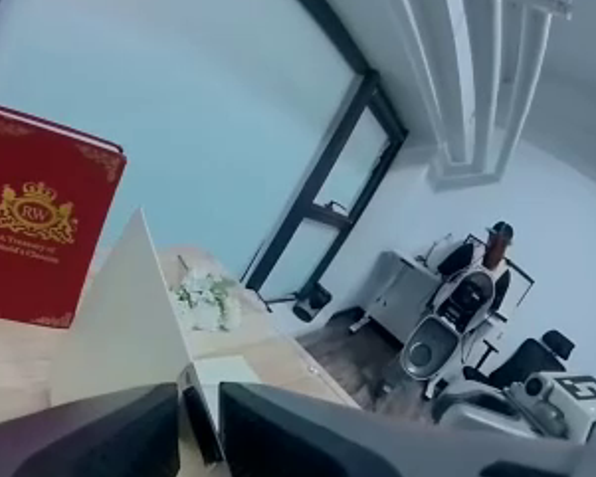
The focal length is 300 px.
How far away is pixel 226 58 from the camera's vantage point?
3.229ft

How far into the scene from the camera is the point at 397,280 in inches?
120.46

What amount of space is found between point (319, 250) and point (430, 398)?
5.458 ft

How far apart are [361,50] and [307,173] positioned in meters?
0.733

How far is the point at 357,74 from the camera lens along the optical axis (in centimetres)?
165.1

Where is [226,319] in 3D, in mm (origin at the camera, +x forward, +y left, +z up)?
(555, 132, -158)

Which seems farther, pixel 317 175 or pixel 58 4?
pixel 317 175

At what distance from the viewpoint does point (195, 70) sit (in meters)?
0.913

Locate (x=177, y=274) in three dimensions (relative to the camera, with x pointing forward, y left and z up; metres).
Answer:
(0.651, 0.275, -0.085)

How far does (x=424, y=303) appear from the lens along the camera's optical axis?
115.07 inches

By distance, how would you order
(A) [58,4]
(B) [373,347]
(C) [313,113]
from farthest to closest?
(B) [373,347], (C) [313,113], (A) [58,4]

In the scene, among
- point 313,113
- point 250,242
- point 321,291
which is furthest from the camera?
point 321,291

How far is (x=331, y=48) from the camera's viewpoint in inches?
54.62

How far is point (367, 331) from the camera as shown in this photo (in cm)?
318.2

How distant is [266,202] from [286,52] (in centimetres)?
77.2

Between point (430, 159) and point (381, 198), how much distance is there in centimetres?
49.9

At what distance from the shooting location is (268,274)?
1.955 metres

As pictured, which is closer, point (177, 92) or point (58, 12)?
point (58, 12)

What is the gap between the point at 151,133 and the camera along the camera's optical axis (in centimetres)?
91.2

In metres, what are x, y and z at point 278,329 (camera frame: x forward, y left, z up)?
(0.707, 0.041, -0.217)

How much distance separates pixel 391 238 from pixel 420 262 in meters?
0.556

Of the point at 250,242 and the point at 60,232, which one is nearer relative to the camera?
the point at 60,232

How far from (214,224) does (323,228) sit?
1092mm
